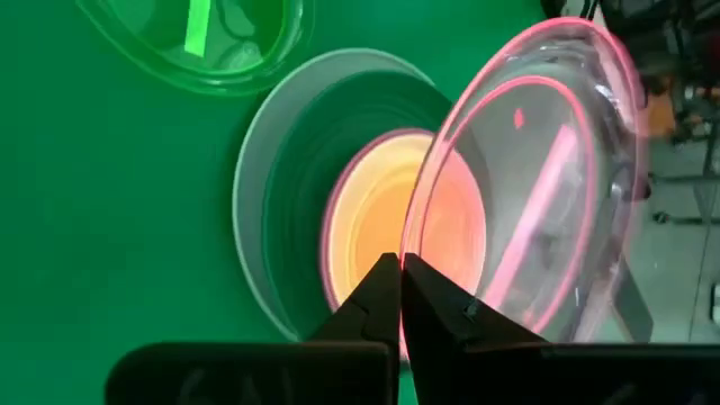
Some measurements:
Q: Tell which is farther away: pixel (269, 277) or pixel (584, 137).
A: pixel (269, 277)
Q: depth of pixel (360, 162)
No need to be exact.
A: 289 mm
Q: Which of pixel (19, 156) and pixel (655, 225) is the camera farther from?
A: pixel (655, 225)
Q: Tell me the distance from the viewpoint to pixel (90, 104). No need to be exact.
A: 211 mm
